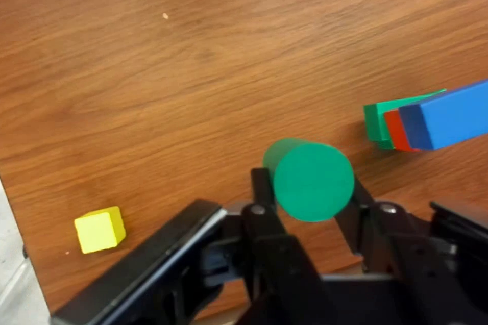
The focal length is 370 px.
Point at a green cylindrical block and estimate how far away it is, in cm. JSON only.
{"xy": [312, 174], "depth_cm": 14.4}
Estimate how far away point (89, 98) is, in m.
0.330
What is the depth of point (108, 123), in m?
0.332
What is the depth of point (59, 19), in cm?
32.8
